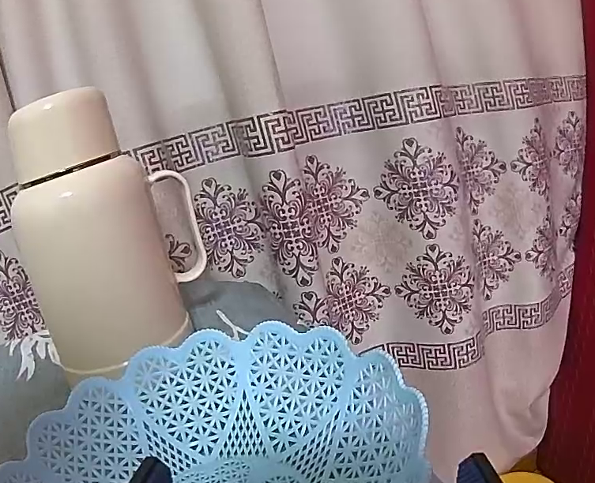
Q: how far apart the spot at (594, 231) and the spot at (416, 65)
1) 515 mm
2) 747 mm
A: 1
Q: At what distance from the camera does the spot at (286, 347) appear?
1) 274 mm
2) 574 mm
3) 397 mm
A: 1
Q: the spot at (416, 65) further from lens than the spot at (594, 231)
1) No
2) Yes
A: 1
